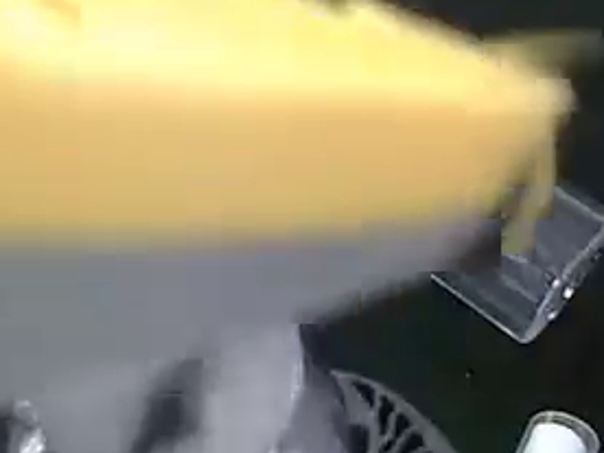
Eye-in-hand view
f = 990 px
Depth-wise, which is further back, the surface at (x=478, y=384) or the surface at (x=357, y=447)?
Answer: The surface at (x=478, y=384).
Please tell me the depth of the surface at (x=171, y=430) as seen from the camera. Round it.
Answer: 10 cm, roughly.
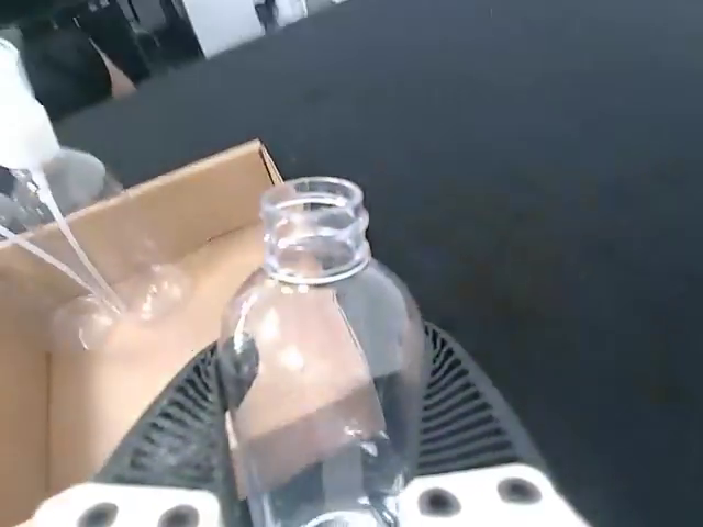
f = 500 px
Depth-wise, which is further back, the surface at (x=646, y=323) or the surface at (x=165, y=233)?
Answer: The surface at (x=165, y=233).
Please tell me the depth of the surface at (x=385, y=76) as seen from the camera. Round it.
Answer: 34 cm, roughly.
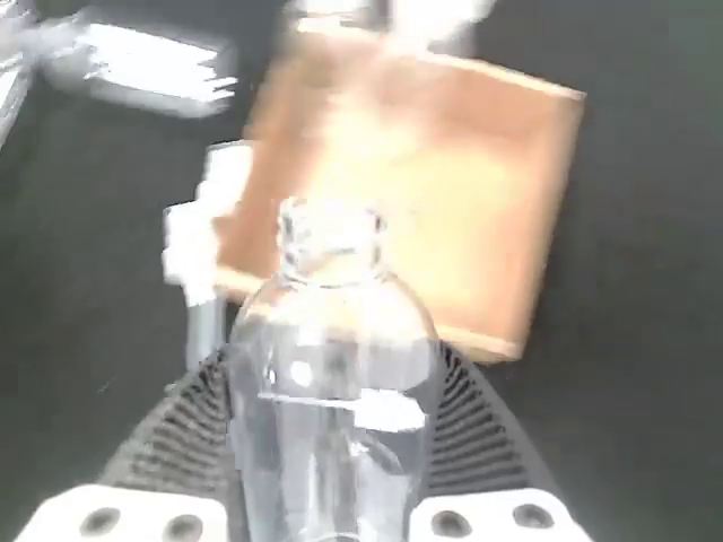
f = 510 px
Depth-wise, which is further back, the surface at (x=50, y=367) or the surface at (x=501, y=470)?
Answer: The surface at (x=50, y=367).
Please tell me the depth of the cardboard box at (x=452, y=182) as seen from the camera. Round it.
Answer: 30 cm, roughly.
